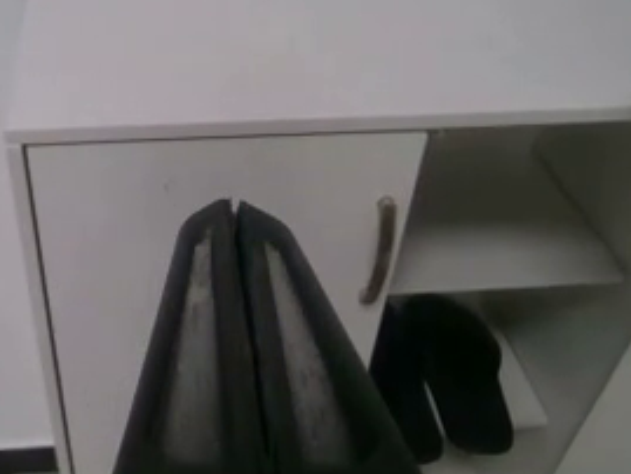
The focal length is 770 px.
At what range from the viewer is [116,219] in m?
0.460

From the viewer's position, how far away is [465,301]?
0.970 meters

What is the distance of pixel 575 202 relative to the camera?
78.2 cm

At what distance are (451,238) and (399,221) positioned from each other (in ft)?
0.646

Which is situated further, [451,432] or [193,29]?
[451,432]

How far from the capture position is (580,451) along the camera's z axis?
2.533 ft

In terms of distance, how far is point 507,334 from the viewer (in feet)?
3.010

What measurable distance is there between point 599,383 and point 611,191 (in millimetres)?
172

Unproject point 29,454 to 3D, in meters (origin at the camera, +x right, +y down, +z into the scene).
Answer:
(-0.395, 0.301, 1.010)

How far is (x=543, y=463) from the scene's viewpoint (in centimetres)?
84.4

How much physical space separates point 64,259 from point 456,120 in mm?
252

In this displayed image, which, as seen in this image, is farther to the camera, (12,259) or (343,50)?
(12,259)

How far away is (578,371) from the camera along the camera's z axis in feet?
2.553

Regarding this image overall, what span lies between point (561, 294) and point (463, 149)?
0.172 meters

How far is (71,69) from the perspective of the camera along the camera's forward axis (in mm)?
463

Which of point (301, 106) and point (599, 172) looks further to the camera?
point (599, 172)

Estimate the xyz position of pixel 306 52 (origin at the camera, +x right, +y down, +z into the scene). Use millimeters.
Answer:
(-8, -120, 514)

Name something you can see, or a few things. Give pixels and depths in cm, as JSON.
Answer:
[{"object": "bare shelf", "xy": [510, 252], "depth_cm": 70.5}]
